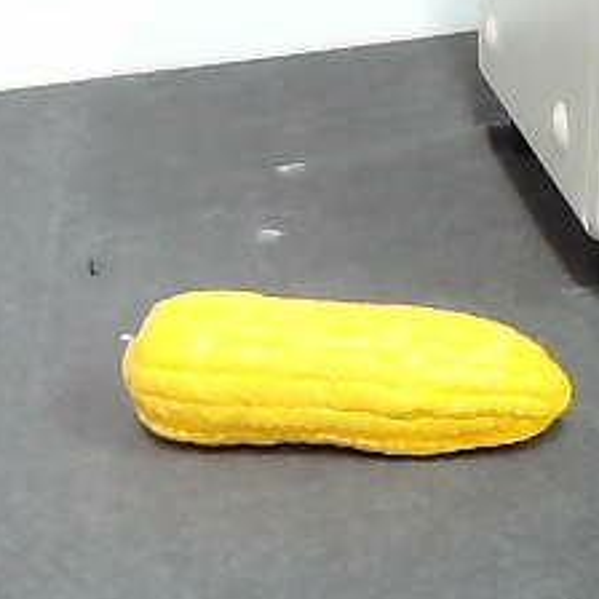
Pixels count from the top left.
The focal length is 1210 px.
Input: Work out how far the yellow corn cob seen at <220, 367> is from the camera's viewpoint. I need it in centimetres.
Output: 36.2cm
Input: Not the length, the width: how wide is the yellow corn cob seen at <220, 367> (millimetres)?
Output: 43mm
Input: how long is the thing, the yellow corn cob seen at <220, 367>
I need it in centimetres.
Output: 13.5cm
